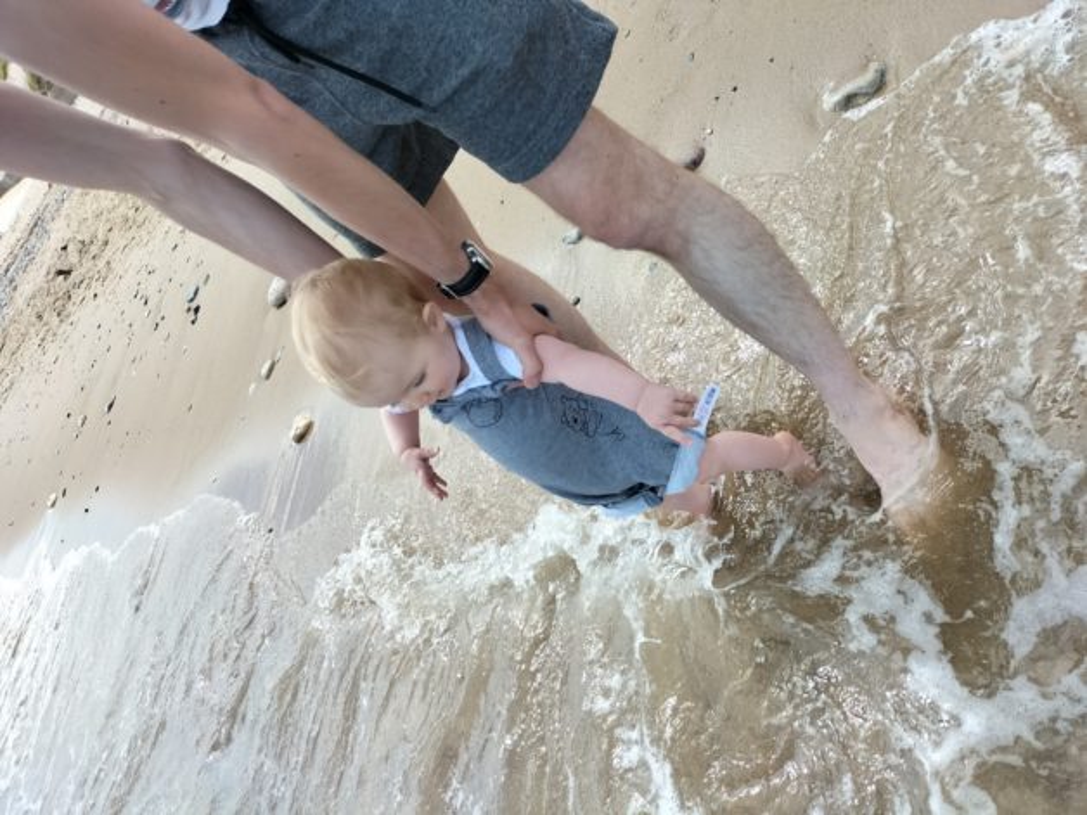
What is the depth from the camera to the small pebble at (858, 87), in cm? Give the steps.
Opposite edges: (823, 109), (886, 67)
Actual size across the line of sight ≈ 21.5 cm
Size in pixels = √((886 − 823)² + (109 − 67)²) = 76 px
Focal length ≈ 850 px
Depth = focal length × actual size ÷ size in pixels = 850 × 21.5 ÷ 76 = 240.5 cm
